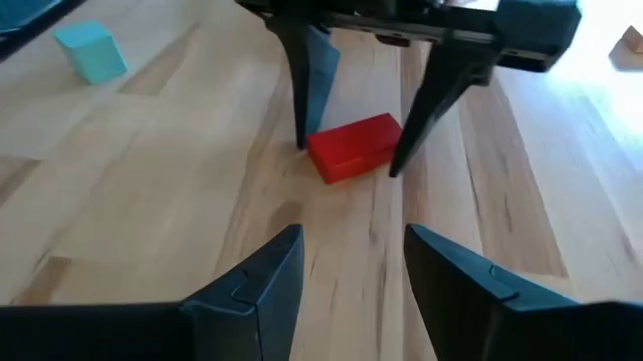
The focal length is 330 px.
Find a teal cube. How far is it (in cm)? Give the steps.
Pixel: (92, 50)
Endpoints: (71, 62), (114, 40)
Size in pixels = sqrt((114 - 71)^2 + (62 - 40)^2) = 48 px
Actual size: about 3.3 cm
Distance = focal length * actual size / size in pixels = 330 * 3.3 / 48 = 22.7 cm
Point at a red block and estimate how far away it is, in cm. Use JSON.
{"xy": [354, 147], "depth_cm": 20.1}
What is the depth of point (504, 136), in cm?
23.7
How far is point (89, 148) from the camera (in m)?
0.207
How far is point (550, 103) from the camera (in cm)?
26.4
